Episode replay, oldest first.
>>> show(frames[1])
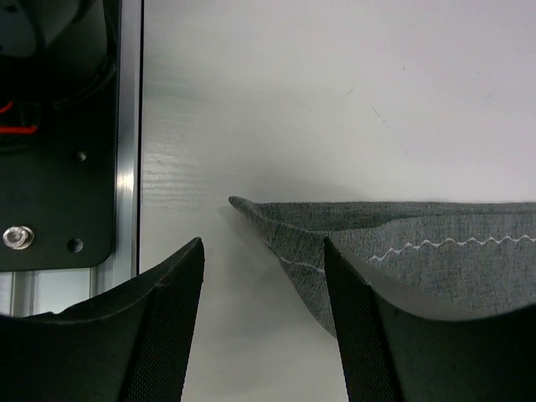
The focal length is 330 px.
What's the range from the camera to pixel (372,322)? ~82 millimeters
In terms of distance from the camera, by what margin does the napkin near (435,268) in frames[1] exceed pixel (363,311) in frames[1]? ~138 millimeters
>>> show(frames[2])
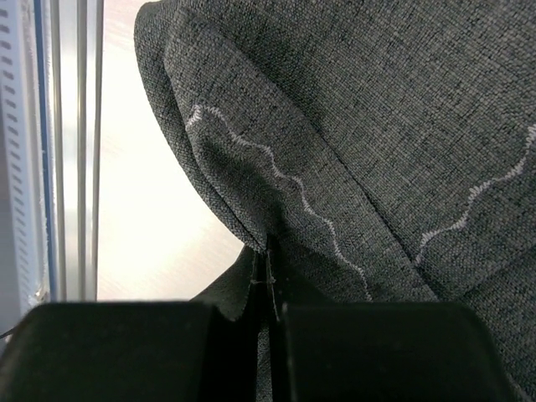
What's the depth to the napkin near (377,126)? ~113 millimeters
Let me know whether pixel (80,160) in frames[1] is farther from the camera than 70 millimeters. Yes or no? yes
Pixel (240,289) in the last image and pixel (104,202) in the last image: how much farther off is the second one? ~134 millimeters
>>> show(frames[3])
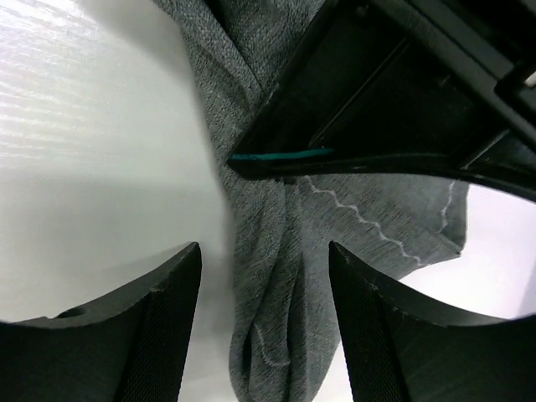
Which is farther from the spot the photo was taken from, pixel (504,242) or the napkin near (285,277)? pixel (504,242)
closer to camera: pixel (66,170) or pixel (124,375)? pixel (124,375)
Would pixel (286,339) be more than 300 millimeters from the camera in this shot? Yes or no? no
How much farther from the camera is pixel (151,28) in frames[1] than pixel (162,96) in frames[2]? 62 millimeters
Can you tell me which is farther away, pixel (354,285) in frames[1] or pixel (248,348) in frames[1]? pixel (248,348) in frames[1]
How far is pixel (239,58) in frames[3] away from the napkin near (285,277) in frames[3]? ~95 millimeters
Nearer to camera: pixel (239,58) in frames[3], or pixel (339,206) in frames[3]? pixel (239,58) in frames[3]
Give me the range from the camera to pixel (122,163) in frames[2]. ~205 millimeters
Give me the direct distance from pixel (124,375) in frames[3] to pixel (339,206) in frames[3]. ~141 millimeters
